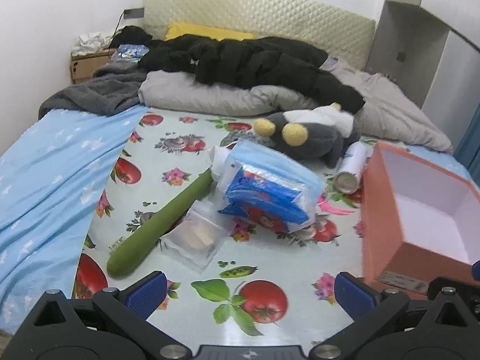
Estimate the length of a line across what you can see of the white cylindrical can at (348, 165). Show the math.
True size ~ 5.3 cm
Edge pixels: (341, 162), (362, 172)
Size in the image = sqrt((362 - 341)**2 + (172 - 162)**2) = 23 px
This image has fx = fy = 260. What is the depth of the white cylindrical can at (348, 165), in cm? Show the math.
Distance from the camera = focal length * true size / size in the image = 260 * 5.3 / 23 = 59.9 cm
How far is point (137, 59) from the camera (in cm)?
130.2
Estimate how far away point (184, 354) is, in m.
0.058
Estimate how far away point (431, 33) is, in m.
1.364
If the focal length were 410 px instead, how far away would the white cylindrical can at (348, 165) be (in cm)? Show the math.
Distance from the camera = focal length * true size / size in the image = 410 * 5.3 / 23 = 94.5 cm
